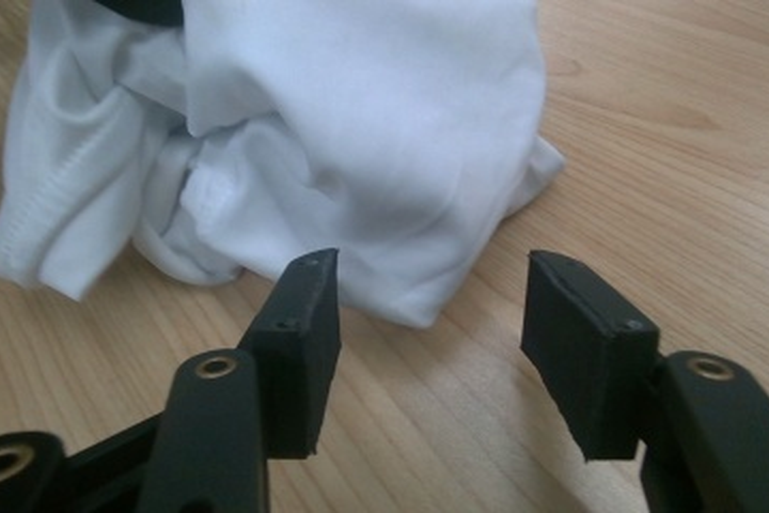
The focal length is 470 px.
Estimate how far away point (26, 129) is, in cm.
10.9
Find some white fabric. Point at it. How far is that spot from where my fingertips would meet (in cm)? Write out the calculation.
Where the fingertips would meet: at (431, 283), depth ≈ 11.2 cm
White fabric: at (327, 146), depth ≈ 8.9 cm
Forward = object depth - fingertip depth = 8.9 - 11.2 = -2.3 cm
Right of the fingertips ≈ -2.2 cm
Down from the fingertips ≈ -2.8 cm
Distance = √(forward² + right² + down²) = √((-2.3)² + (-2.2)² + (-2.8)²) = 4.2 cm
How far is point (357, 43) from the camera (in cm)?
9.3
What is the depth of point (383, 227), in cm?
9.7
